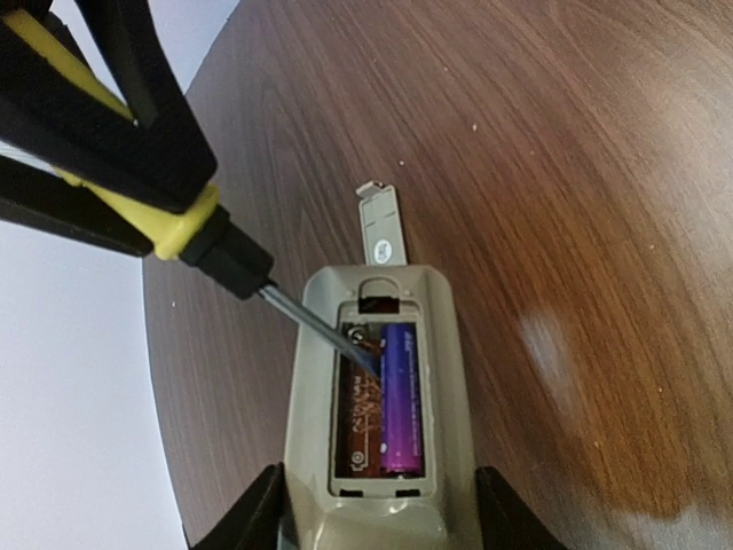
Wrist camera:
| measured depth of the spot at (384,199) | 188 mm |
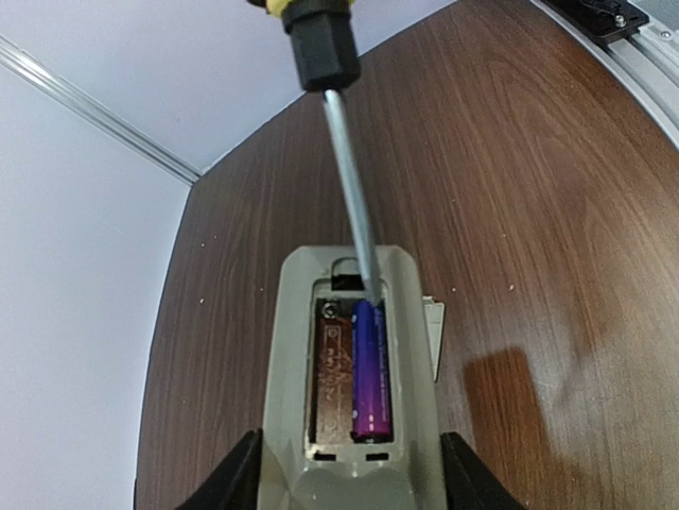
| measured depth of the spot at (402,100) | 376 mm |
